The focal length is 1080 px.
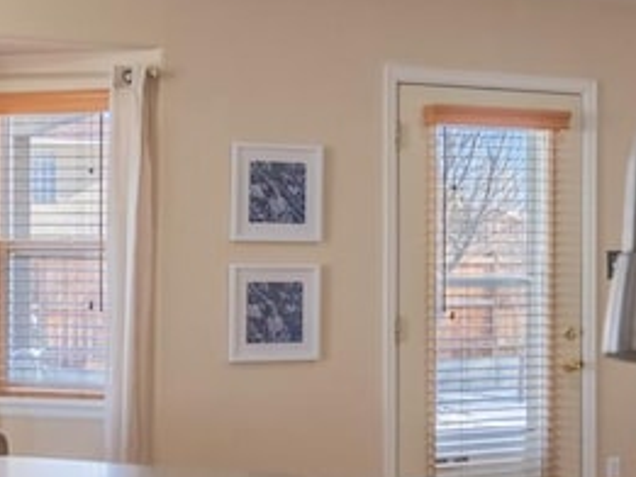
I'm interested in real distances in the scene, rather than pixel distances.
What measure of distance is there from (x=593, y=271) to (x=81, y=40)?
2.40 m

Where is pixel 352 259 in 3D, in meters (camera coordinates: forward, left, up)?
(4.44, -0.14, -0.09)

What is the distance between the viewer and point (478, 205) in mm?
4682

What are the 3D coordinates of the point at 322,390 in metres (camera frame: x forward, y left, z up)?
(4.40, -0.02, -0.62)

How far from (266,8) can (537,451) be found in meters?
2.23

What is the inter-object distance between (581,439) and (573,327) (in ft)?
1.64

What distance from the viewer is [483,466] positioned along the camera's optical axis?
4649mm

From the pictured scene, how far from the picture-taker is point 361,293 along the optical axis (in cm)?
445

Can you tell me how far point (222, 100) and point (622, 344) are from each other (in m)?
3.46

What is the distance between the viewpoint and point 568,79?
4.78m

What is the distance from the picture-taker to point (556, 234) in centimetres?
478

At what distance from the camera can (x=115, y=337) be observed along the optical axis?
410cm

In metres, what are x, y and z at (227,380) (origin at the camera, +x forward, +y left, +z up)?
(4.26, 0.36, -0.57)

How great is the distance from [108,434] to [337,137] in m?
1.50

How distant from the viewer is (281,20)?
4.36 meters

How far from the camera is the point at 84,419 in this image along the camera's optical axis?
425cm

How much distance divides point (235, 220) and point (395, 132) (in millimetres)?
780

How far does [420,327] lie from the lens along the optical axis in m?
4.54
